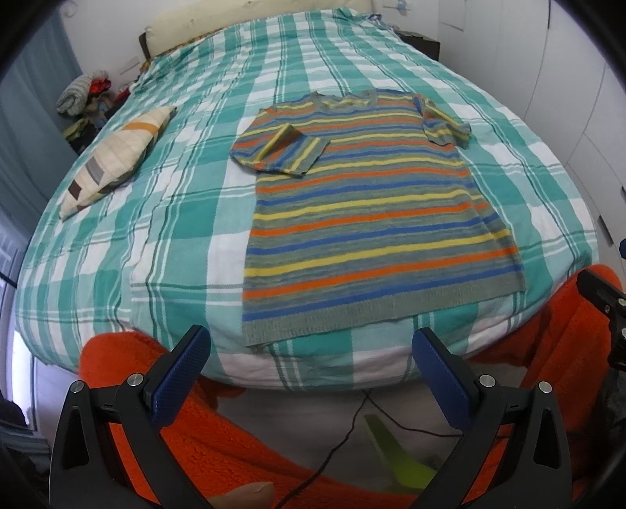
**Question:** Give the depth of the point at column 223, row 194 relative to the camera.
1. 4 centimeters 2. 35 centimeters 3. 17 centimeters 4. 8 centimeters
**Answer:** 2

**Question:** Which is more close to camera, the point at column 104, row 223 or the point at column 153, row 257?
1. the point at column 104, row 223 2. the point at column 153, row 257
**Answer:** 2

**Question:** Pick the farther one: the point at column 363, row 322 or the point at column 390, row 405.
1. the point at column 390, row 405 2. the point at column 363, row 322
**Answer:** 1

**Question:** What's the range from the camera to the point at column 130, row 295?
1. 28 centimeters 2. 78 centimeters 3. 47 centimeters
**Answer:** 1

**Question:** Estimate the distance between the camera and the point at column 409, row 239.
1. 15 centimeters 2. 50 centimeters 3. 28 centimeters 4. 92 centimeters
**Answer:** 3

